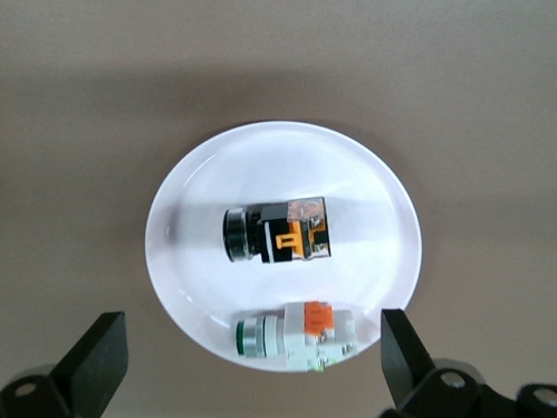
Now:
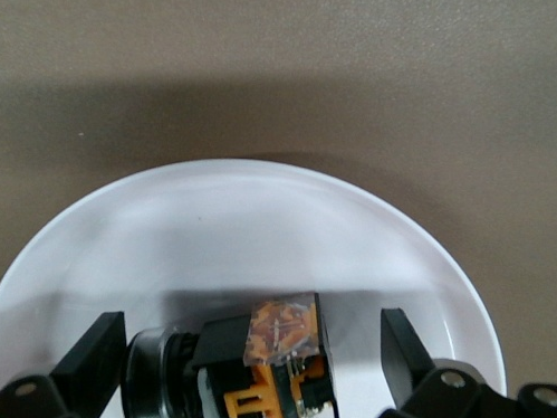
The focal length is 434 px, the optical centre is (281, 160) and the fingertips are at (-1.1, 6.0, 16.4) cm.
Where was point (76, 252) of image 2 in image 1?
[195, 171]
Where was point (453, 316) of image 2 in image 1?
[398, 218]
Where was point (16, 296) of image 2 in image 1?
[165, 195]
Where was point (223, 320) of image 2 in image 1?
[272, 207]
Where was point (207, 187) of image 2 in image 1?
[267, 136]
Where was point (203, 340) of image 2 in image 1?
[264, 211]
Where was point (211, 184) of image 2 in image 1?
[269, 135]
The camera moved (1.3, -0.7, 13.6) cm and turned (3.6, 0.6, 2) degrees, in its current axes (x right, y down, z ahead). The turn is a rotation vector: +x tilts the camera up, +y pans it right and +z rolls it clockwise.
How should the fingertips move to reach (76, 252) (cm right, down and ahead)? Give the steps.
Match in image 1: (195, 171)
Lens distortion: small
With the camera's turn undone = (195, 171) rotated by (-3.6, -0.6, -2) degrees = (191, 202)
Shift in x = 191 − 76 = 115 px
Pixels from centre = 191 − 281 = -90 px
Depth = (focal length × move right − pixels from centre × move ahead) / shift = (434 × 1.3 − (-90) × 13.6) / 115 = (564.2 − (-1224)) / 115 = 1788.2 / 115 = 15.5 cm
Right of the camera = (x − centre x) × depth / focal length = (76 − 281) × 15.5 / 434 = -7.3 cm
Down from the camera = (y − centre y) × depth / focal length = (252 − 160) × 15.5 / 434 = 3.3 cm
From the fingertips = (right, down, depth) − fingertips = (-7.3, 3.3, 15.5) − (-1.1, 6.0, 16.4) = (-6.2, -2.7, -0.9) cm
Would closing now pinch that exact spot? no
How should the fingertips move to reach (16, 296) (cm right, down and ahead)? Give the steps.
Match in image 1: (165, 195)
Lens distortion: small
With the camera's turn undone = (165, 195) rotated by (-3.6, -0.6, -2) degrees = (161, 227)
Shift in x = 161 − 16 = 145 px
Pixels from centre = 161 − 281 = -120 px
Depth = (focal length × move right − pixels from centre × move ahead) / shift = (434 × 1.3 − (-120) × 13.6) / 145 = (564.2 − (-1632)) / 145 = 2196.2 / 145 = 15.1 cm
Right of the camera ≈ -9.4 cm
Down from the camera ≈ 4.8 cm
From the fingertips = (right, down, depth) − fingertips = (-9.4, 4.8, 15.1) − (-1.1, 6.0, 16.4) = (-8.3, -1.2, -1.3) cm
Would closing now pinch that exact spot? no
